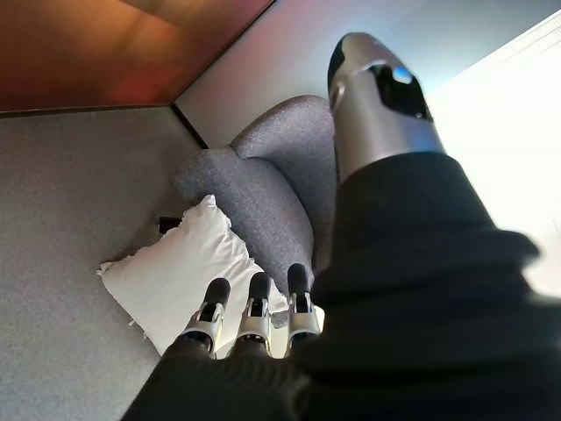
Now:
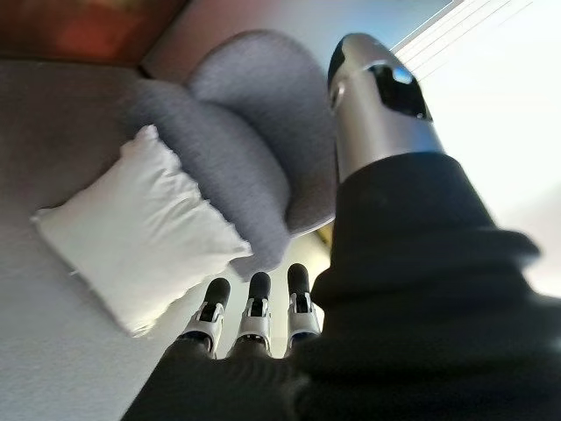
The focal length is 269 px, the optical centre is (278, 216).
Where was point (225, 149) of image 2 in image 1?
[266, 207]
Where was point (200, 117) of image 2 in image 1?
[246, 179]
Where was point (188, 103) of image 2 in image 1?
[236, 166]
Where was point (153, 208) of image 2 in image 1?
[214, 272]
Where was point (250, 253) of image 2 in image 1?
[289, 307]
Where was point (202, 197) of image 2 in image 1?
[249, 256]
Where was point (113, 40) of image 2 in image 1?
[155, 88]
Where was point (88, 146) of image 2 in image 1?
[137, 193]
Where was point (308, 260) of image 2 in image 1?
hidden
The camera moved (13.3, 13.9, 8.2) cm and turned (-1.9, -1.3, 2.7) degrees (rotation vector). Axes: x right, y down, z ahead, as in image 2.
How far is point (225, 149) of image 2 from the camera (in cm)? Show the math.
Same point in image 1: (266, 207)
Lens distortion: small
With the camera's turn undone = (266, 207) rotated by (1.9, 1.3, -2.7) degrees = (271, 199)
Shift in y = 199 - 149 = 50 px
Pixels from centre = 199 - 216 = -17 px
Depth = (focal length · move down - pixels from centre · move ahead) / shift = (269 · 13.9 - (-17) · 8.2) / 50 = (3739.1 - (-139.4)) / 50 = 3878.5 / 50 = 77.6 cm
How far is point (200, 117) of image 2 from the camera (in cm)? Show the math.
Same point in image 1: (246, 179)
Lens distortion: small
With the camera's turn undone = (246, 179) rotated by (1.9, 1.3, -2.7) degrees = (250, 171)
Shift in y = 171 - 117 = 54 px
Pixels from centre = 171 - 216 = -45 px
Depth = (focal length · move down - pixels from centre · move ahead) / shift = (269 · 13.9 - (-45) · 8.2) / 54 = (3739.1 - (-369)) / 54 = 4108.1 / 54 = 76.1 cm
